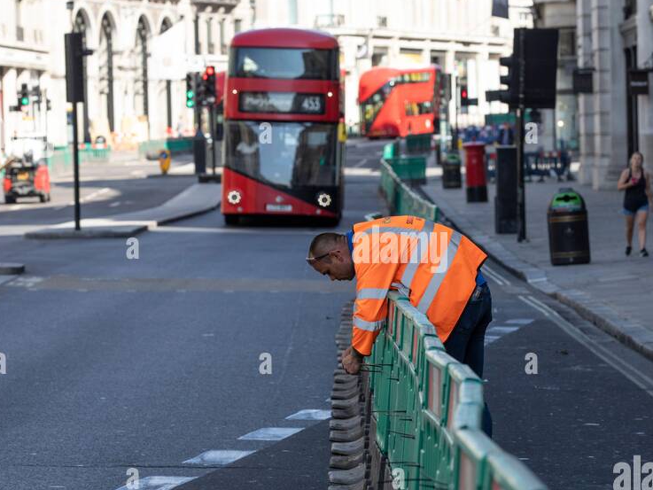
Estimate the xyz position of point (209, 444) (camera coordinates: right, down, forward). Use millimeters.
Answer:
(-681, 1161, 11291)

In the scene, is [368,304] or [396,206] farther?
[396,206]

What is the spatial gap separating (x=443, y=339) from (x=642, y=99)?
3646cm

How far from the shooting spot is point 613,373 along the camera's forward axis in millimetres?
14737

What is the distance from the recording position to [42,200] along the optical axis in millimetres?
55986

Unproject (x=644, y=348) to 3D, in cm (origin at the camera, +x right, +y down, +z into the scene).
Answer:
(259, 84, 1568)

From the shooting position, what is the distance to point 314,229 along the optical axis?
3993cm

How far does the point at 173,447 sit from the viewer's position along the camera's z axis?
1119 centimetres

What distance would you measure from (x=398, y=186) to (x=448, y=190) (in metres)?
18.9

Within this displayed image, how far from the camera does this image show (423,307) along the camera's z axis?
9.33 metres

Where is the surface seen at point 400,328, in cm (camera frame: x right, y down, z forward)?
(34, 38, 892)

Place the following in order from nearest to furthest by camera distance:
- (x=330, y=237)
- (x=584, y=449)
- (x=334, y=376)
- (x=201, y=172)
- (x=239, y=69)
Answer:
1. (x=330, y=237)
2. (x=584, y=449)
3. (x=334, y=376)
4. (x=239, y=69)
5. (x=201, y=172)

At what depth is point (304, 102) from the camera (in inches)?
1509

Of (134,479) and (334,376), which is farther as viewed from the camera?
(334,376)

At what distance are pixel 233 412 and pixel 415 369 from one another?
16.0ft

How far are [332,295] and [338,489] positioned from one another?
514 inches

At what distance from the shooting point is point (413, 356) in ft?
26.6

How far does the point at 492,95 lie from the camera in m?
36.2

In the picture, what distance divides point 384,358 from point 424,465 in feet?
9.24

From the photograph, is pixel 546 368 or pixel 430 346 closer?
pixel 430 346

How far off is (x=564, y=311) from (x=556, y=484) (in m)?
10.3

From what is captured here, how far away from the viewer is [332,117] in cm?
3872

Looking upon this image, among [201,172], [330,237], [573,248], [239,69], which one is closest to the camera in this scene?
[330,237]
